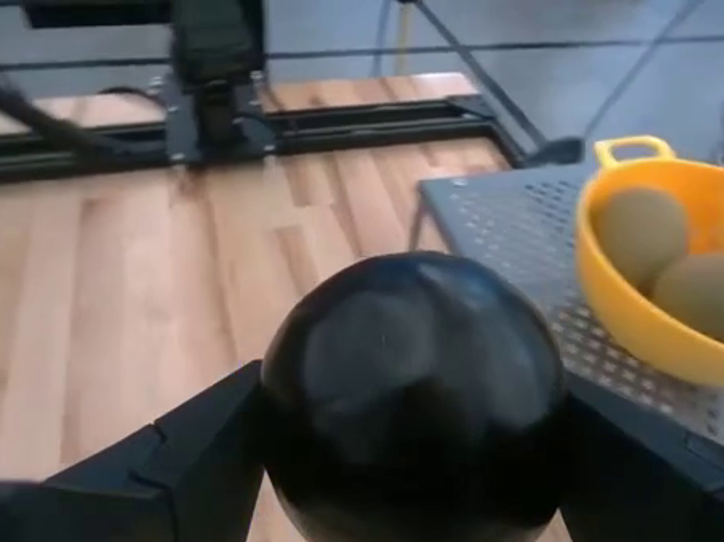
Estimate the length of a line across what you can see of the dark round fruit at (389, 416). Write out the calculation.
True size: about 4.8 cm
Endpoints: (265, 419), (561, 413)
Size in pixels = sqrt((561 - 265)^2 + (419 - 413)^2) = 296 px
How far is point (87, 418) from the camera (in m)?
0.414
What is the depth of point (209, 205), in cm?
59.4
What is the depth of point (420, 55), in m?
2.857
